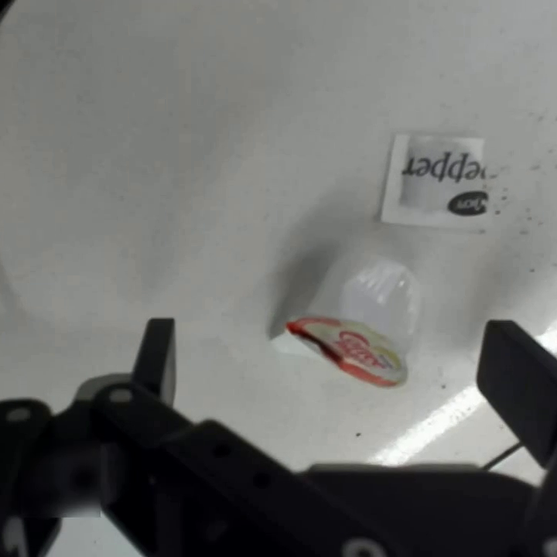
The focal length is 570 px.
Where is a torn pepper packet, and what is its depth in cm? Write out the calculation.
Pixel: (436, 182)
Endpoints: (385, 178), (485, 182)
Span in the image = √((485 − 385)² + (182 − 178)²) = 100 px
Physical span ≈ 2.8 cm
Distance = focal length × physical span / span in the image = 570 × 2.8 / 100 = 16.0 cm
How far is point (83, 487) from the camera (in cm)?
11.5
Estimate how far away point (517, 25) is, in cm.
14.9
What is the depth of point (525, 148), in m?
0.16
